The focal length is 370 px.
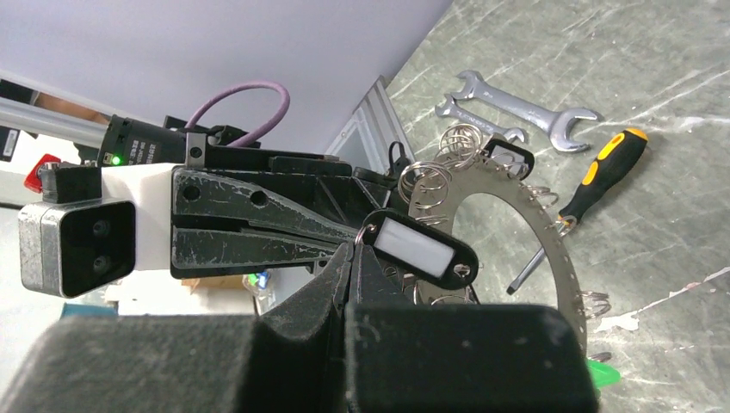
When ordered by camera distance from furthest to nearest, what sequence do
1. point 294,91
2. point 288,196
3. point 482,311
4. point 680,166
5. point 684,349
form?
point 294,91
point 680,166
point 684,349
point 288,196
point 482,311

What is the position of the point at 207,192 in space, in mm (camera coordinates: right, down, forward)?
(-81, -6, 184)

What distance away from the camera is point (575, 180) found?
378mm

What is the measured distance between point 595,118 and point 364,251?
0.345m

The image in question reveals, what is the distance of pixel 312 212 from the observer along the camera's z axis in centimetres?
18.6

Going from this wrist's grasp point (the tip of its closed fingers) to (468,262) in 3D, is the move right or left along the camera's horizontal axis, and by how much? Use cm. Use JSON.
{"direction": "right", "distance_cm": 4.9}

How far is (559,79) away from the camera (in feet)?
1.359

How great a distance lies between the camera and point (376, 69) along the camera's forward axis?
0.681m

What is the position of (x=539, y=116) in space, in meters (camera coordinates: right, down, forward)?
(0.190, -0.100, 0.421)

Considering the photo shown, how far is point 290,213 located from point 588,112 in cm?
33.7

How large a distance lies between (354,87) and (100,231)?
0.584 metres

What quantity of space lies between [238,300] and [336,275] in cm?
304.2

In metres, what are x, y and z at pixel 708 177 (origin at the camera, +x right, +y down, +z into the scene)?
(0.269, -0.022, 0.295)

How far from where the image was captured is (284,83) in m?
0.661

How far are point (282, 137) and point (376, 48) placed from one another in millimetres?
256

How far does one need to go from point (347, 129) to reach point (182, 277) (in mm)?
602

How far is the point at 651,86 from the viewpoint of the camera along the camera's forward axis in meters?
0.340

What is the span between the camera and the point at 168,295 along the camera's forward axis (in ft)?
8.483

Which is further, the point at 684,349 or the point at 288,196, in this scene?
the point at 684,349

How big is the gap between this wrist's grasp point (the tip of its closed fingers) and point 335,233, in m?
0.034

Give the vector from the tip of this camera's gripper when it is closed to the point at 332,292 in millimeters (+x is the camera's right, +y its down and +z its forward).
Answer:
(-4, 3, -57)

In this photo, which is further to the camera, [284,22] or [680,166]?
[284,22]

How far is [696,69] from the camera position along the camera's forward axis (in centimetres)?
31.5

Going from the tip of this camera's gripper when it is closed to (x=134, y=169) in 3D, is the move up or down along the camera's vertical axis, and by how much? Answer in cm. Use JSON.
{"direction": "up", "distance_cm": 3.7}

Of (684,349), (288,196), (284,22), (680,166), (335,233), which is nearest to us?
(335,233)

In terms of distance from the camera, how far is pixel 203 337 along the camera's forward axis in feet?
0.106
